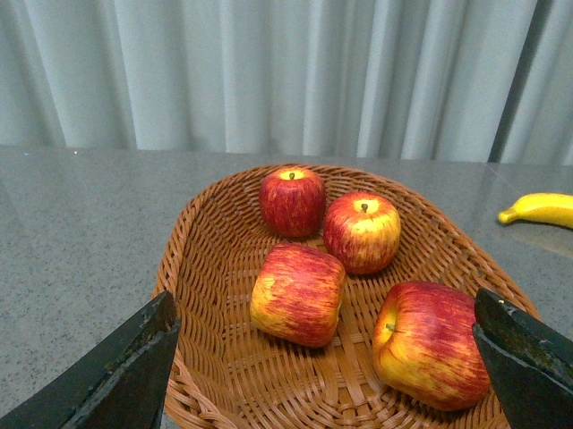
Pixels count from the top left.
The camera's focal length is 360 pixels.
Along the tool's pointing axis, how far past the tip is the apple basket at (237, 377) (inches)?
Close to 2.9 inches.
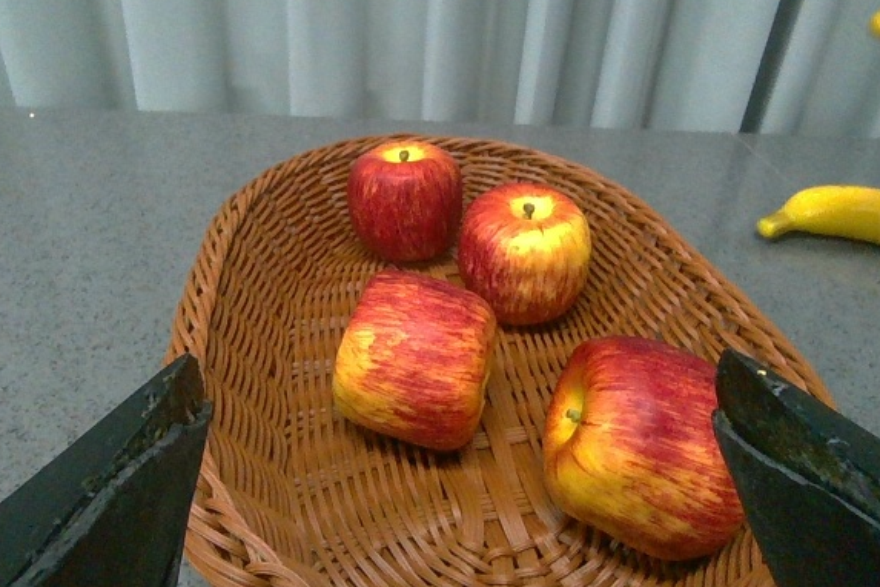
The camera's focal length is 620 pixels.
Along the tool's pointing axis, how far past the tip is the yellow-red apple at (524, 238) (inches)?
Close to 7.1 inches.
